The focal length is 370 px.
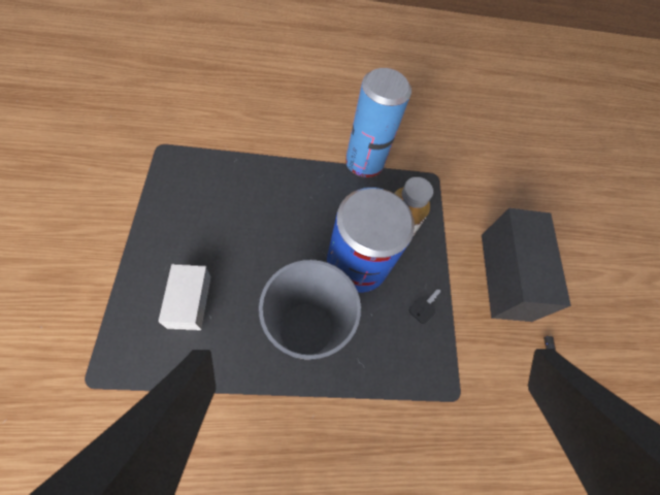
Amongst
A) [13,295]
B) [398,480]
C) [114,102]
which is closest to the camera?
[398,480]

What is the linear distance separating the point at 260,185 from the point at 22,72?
357mm

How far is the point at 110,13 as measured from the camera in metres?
0.578

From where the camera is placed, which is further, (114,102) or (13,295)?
(114,102)

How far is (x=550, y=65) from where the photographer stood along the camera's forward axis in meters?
0.641

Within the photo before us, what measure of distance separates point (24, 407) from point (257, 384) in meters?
0.207

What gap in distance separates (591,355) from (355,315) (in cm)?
30.7

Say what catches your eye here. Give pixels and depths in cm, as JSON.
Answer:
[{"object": "key", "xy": [424, 308], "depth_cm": 42.5}, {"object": "bottle", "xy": [417, 198], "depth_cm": 37.8}, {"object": "can", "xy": [369, 236], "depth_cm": 33.6}, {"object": "block", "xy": [185, 297], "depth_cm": 37.8}, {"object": "cup", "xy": [309, 309], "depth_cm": 41.1}]

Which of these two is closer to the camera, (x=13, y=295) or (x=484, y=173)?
(x=13, y=295)

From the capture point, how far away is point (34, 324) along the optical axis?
38.3 cm

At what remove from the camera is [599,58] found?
0.666 metres

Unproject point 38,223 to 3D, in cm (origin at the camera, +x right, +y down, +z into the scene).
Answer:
(-32.1, -2.7, 42.7)

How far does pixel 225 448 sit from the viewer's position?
0.352 m

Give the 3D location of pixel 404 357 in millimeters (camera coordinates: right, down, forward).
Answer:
(82, 119, 403)

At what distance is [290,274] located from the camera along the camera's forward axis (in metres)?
0.348

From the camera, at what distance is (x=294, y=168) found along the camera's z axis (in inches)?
19.38

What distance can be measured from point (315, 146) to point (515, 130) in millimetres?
314

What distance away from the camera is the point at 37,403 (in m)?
0.354
